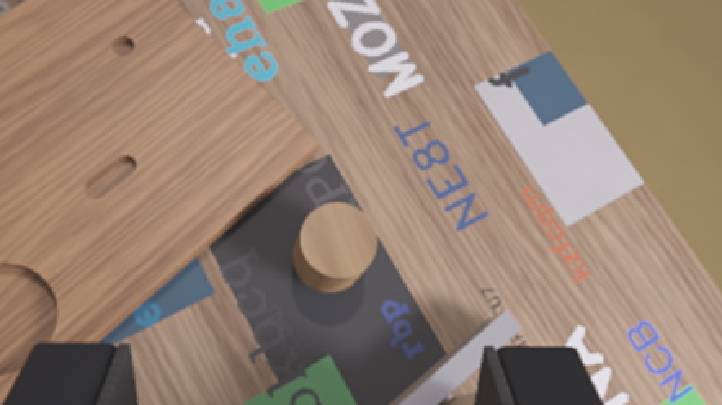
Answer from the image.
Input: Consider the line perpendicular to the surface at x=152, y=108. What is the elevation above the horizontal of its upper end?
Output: 90 deg
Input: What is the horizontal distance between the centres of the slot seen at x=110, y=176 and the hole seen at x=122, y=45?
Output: 54 mm
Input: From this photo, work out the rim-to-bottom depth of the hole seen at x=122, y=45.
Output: 4 mm
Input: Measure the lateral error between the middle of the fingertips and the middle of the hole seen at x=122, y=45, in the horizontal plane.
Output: 146 mm
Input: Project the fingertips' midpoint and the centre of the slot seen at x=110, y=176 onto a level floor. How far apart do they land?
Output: 98 mm
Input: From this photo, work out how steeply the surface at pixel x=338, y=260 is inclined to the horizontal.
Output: 0 deg
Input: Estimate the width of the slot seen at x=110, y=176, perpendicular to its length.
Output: 8 mm
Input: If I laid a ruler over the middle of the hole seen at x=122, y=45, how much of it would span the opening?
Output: 9 mm
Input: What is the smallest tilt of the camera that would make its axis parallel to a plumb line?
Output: 22 deg
